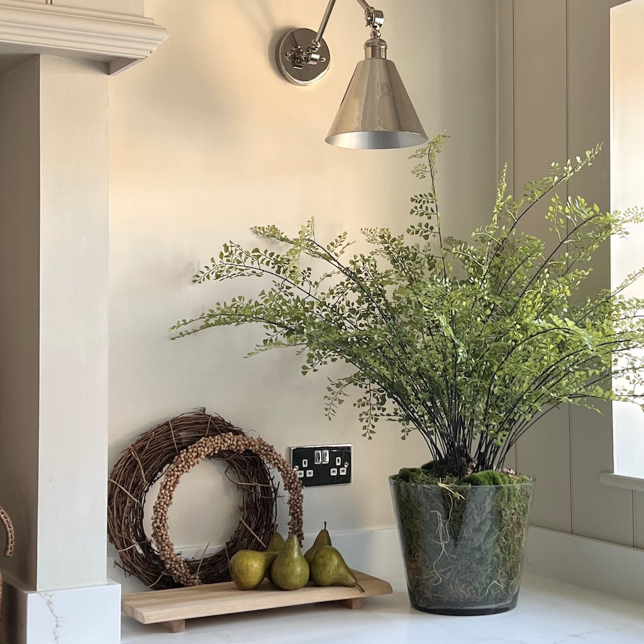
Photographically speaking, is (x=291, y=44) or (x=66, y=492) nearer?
(x=66, y=492)

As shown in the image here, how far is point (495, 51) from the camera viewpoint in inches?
79.0

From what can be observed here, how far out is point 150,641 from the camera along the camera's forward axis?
1.35 meters

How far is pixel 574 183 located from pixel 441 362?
1.90 feet

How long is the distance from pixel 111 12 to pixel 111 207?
0.43 metres

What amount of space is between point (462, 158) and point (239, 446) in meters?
0.85

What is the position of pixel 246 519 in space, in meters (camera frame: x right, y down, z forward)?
(-0.14, 0.38, 1.66)

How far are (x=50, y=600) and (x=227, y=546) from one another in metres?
0.48

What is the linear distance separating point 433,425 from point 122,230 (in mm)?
671

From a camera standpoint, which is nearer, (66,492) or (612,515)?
(66,492)

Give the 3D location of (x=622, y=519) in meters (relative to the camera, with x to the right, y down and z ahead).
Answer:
(0.57, 0.37, 1.64)

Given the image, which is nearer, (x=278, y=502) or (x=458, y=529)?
(x=458, y=529)

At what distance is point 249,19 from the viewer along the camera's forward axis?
174 centimetres

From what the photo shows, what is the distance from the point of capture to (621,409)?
1.67 m

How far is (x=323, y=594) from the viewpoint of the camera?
149 cm

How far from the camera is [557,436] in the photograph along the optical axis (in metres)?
1.80

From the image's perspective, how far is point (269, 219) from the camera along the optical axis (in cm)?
175

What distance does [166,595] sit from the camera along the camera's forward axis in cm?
147

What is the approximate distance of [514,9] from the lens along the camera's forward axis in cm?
197

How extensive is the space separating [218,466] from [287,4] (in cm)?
94

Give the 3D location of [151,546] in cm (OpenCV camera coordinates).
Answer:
(-31, 41, 158)
